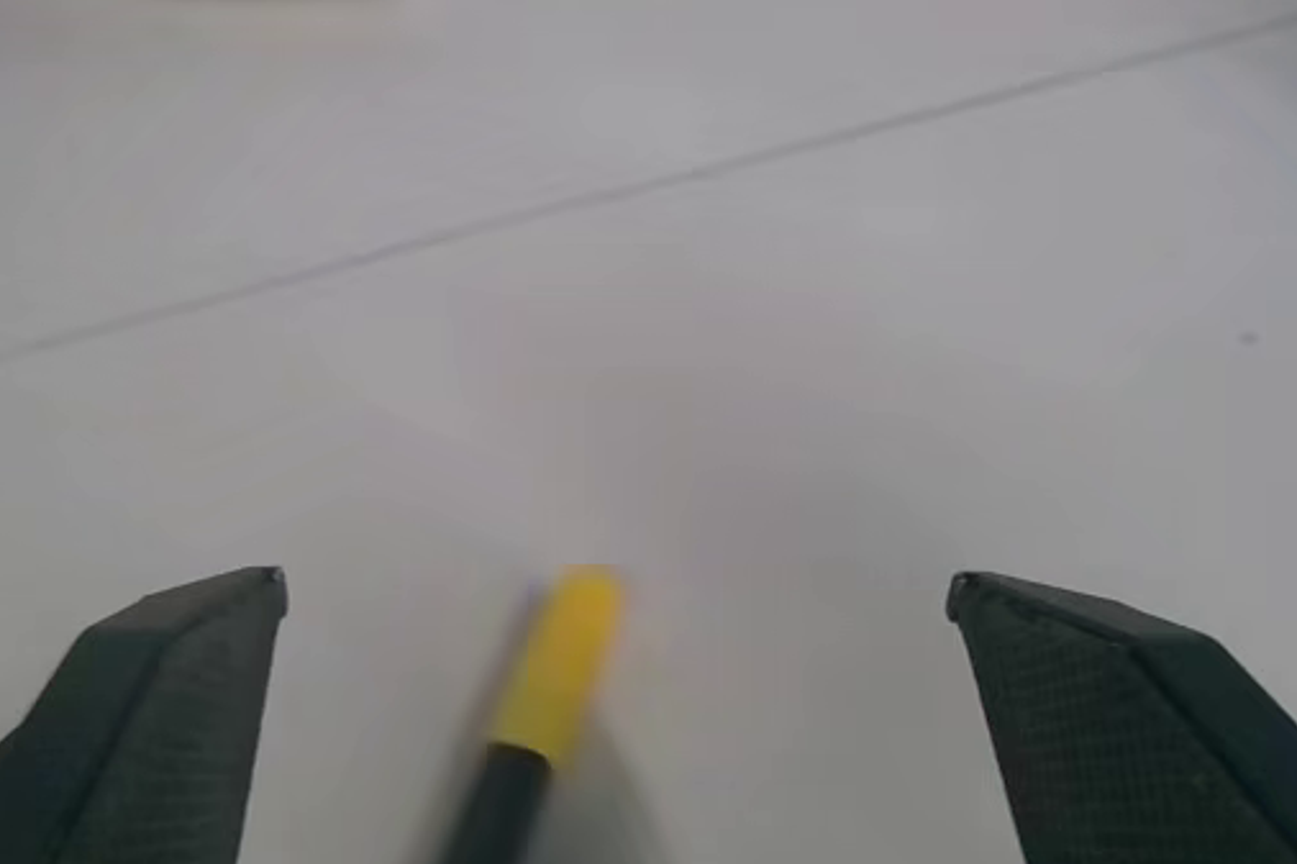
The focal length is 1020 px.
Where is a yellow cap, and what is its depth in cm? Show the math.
Pixel: (554, 675)
Edge pixels: (523, 646), (600, 674)
Apparent size = √((600 − 523)² + (674 − 646)²) = 82 px
Actual size ≈ 1.3 cm
Depth = focal length × actual size ÷ apparent size = 1020 × 1.3 ÷ 82 = 16.2 cm
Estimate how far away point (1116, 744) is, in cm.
7.5
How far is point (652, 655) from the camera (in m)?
0.160
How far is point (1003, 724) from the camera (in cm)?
9.3
